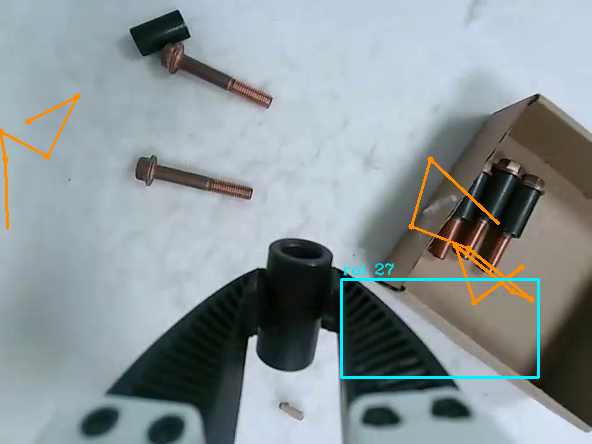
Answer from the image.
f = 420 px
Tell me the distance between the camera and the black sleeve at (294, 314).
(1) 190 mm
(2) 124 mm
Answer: (2)
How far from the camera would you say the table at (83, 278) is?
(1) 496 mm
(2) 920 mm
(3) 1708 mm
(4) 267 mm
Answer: (4)
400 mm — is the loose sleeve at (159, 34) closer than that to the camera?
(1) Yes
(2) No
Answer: (1)
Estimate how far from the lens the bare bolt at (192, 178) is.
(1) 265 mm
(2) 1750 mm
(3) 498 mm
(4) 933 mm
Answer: (1)
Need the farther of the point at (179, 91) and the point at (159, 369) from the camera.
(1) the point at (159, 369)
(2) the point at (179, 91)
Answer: (2)
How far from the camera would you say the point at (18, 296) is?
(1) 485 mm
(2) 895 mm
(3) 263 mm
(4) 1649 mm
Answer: (3)
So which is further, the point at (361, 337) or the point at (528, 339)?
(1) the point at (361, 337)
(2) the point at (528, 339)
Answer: (2)
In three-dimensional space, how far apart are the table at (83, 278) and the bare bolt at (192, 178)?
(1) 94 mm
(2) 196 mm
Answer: (1)
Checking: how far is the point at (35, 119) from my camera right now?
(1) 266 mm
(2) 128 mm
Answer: (1)
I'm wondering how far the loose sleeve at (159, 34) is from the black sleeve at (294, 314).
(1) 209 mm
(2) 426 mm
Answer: (1)
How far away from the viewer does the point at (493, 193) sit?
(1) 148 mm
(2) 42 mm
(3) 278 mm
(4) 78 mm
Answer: (3)
